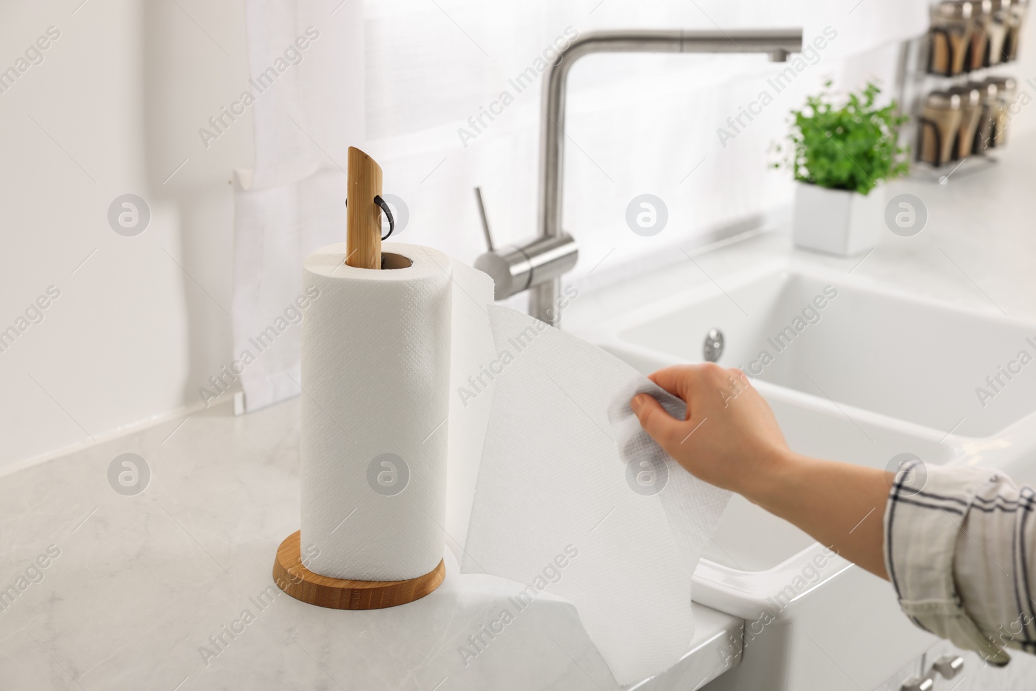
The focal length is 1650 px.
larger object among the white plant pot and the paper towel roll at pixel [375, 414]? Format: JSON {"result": "paper towel roll"}
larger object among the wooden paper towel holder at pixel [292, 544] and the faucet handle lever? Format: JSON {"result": "wooden paper towel holder"}
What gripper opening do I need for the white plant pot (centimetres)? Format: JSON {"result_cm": 7.4}
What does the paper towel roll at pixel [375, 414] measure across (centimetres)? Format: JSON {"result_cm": 9.2}
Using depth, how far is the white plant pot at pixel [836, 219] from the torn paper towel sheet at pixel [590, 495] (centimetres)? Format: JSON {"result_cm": 91.3}
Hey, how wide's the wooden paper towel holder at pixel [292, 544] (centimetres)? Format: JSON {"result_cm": 10.7}
